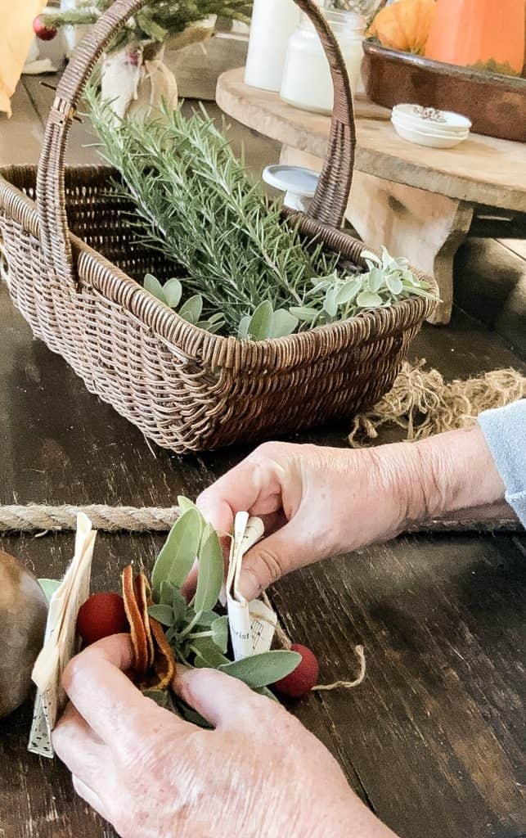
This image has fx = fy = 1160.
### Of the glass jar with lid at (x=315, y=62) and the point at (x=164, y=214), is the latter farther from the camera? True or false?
false

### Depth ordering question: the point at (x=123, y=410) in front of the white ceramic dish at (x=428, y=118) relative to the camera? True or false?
true

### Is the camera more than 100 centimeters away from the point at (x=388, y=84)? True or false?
true

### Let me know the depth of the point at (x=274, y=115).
135.1 centimeters.

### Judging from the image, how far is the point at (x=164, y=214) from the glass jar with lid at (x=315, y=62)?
Looks like 31.6 centimeters.

